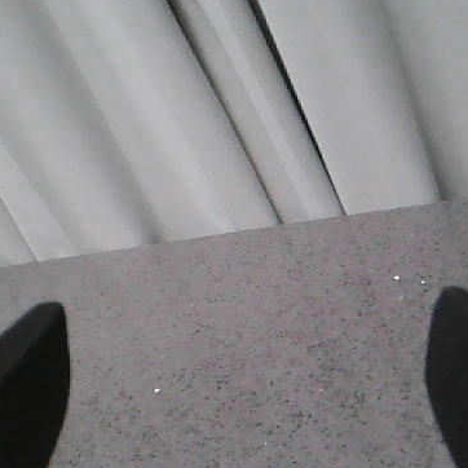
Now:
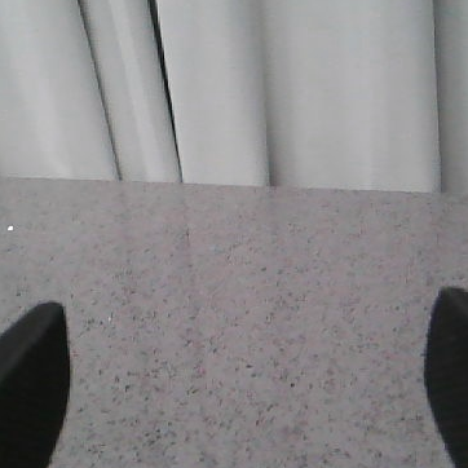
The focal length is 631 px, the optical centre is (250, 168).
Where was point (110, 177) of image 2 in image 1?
[271, 223]
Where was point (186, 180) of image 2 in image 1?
[349, 211]
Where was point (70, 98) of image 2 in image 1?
[213, 156]
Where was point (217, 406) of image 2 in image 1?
out of view
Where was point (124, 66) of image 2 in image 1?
[258, 113]
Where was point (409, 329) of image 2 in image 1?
out of view
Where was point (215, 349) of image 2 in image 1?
hidden
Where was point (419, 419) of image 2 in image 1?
out of view
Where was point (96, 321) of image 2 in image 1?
[305, 412]
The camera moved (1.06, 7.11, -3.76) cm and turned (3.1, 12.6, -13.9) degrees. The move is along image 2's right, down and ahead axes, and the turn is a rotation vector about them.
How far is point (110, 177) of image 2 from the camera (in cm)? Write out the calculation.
Same point in image 1: (271, 223)
Lens distortion: small
With the camera's turn undone = (271, 223) rotated by (-3.1, -12.6, 13.9) degrees = (113, 245)
Parallax in y = 245 - 177 = 68 px
Pixels from centre = 245 - 168 = 77 px
Depth = (focal length * move down - pixels from centre * move ahead) / parallax = (631 * 7.11 - 77 * (-3.76)) / 68 = (4486.41 - (-289.52)) / 68 = 4775.93 / 68 = 70.2 cm
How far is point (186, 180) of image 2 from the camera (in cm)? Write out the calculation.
Same point in image 1: (349, 211)
Lens distortion: small
With the camera's turn undone = (349, 211) rotated by (-3.1, -12.6, 13.9) degrees = (194, 251)
Parallax in y = 251 - 180 = 71 px
Pixels from centre = 251 - 168 = 83 px
Depth = (focal length * move down - pixels from centre * move ahead) / parallax = (631 * 7.11 - 83 * (-3.76)) / 71 = (4486.41 - (-312.08)) / 71 = 4798.49 / 71 = 67.6 cm
